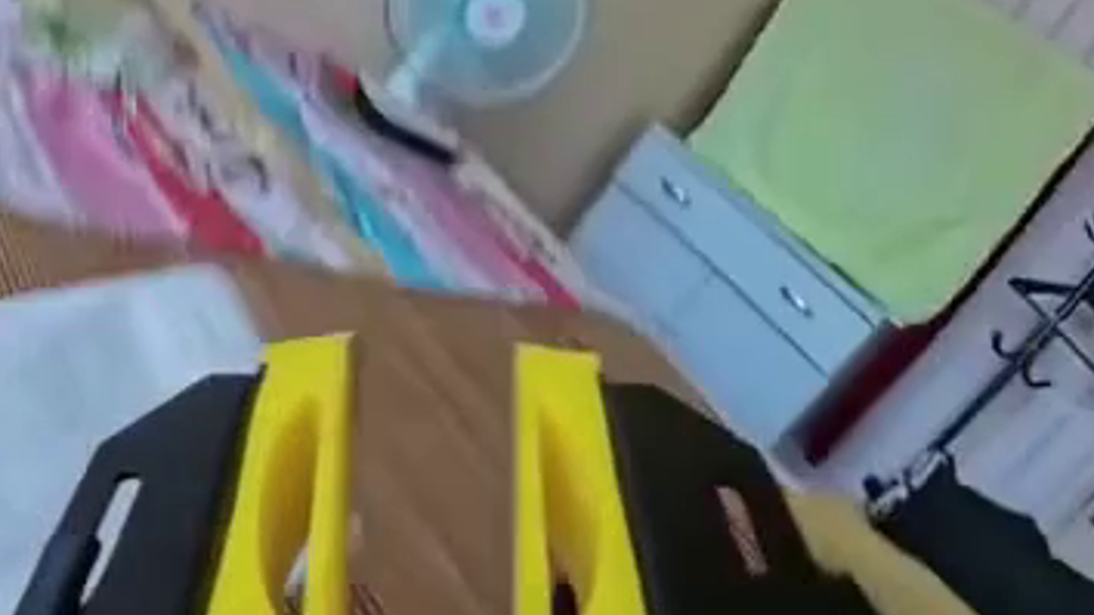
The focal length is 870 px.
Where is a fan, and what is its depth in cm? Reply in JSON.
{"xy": [489, 1], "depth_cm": 146.9}
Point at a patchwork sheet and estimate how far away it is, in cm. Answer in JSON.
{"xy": [35, 106], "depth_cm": 86.5}
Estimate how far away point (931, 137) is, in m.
2.163
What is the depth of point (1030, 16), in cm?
226.0
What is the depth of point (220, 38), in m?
1.410
